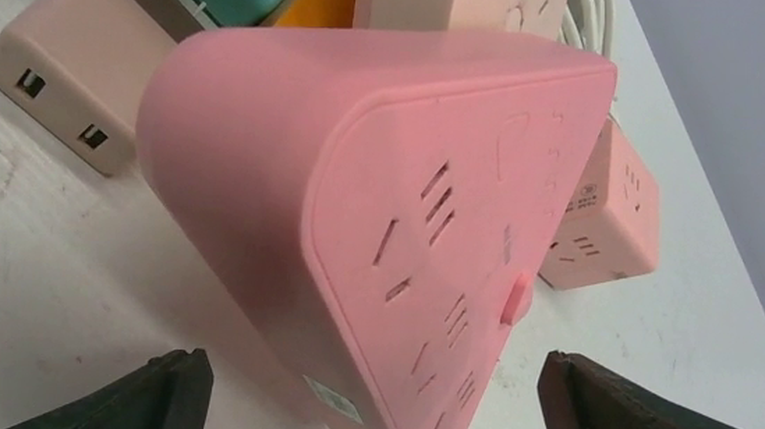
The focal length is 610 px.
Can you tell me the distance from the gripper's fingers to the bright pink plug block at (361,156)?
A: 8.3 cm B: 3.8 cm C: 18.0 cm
A
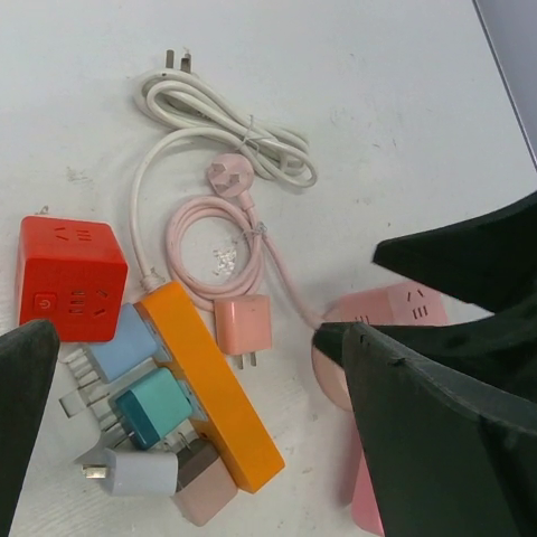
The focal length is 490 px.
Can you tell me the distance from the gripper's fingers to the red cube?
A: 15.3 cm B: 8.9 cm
A
